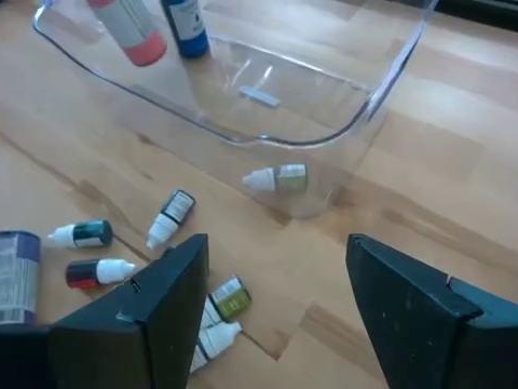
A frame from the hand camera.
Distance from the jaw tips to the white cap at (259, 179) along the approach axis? 154 mm
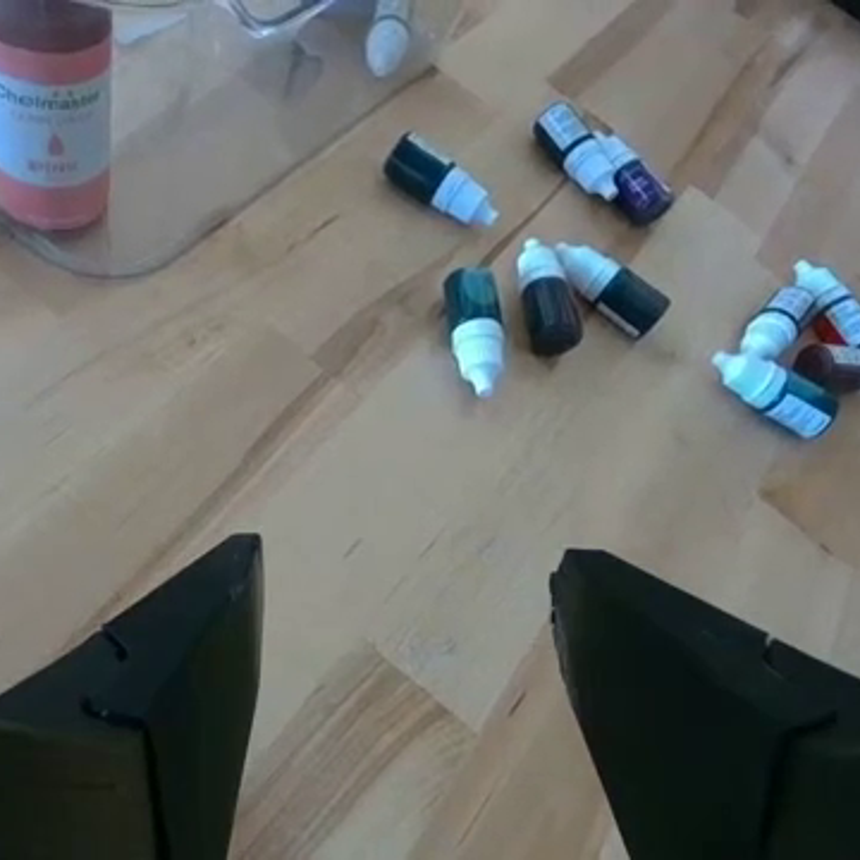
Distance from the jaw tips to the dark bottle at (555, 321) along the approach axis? 178 mm
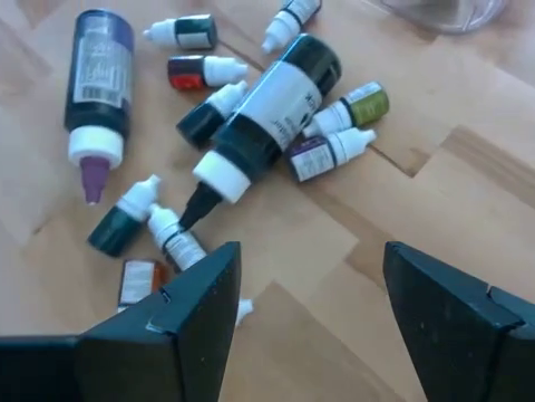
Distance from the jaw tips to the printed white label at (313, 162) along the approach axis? 85 mm
